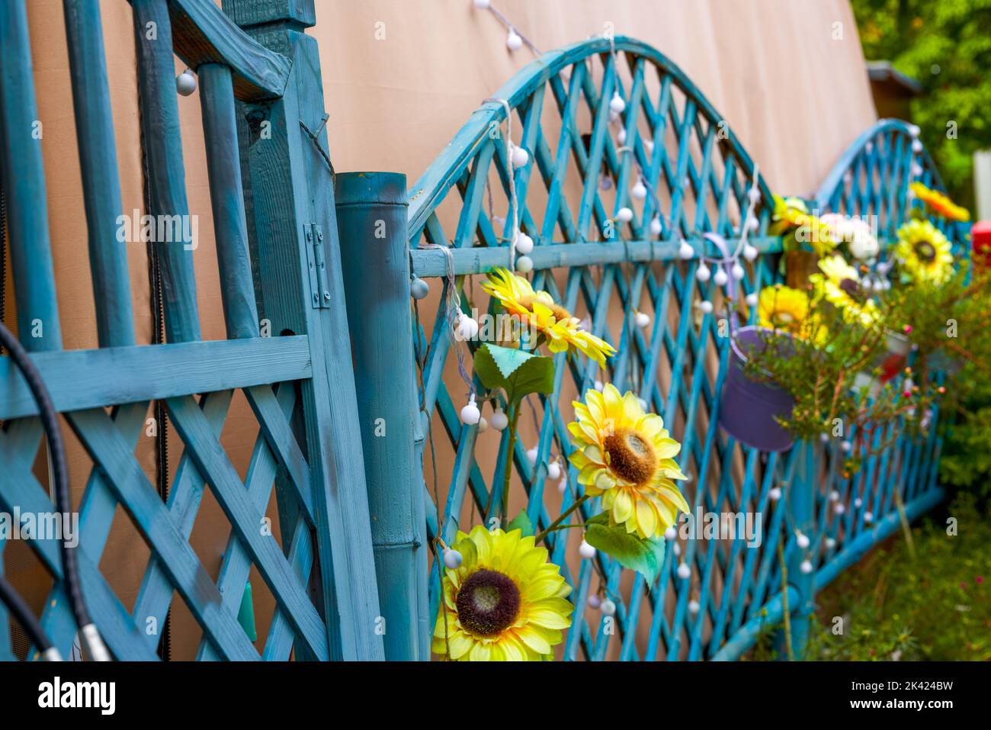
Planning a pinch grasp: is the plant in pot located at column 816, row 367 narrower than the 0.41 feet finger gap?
no
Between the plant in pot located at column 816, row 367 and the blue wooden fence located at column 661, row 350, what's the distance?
about 0.7 feet
